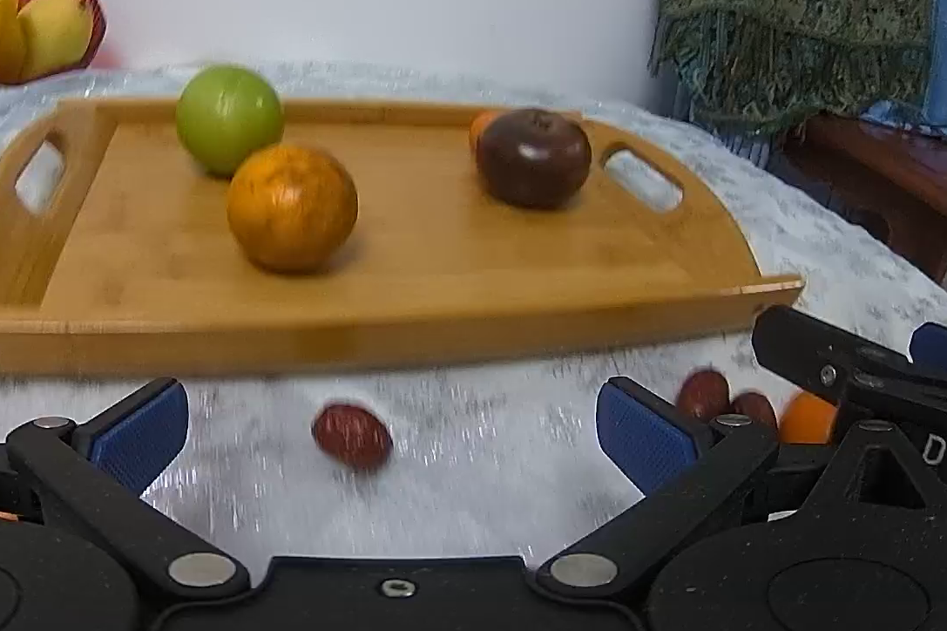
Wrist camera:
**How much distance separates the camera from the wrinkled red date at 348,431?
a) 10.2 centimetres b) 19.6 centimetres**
b

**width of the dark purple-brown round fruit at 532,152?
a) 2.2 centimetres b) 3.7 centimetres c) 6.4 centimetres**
c

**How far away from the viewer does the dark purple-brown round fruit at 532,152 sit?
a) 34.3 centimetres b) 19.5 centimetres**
a

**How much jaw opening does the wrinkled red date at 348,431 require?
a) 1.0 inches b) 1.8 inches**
a

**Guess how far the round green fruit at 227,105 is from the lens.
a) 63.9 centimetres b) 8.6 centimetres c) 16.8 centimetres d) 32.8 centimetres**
d

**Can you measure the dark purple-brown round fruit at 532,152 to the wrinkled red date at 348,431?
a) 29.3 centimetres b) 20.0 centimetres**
b

